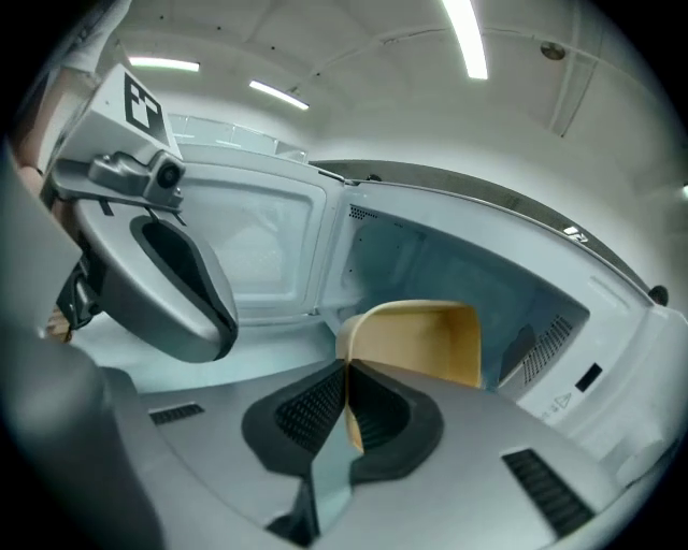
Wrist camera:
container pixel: column 426, row 341
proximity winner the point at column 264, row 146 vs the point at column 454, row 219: point at column 454, row 219
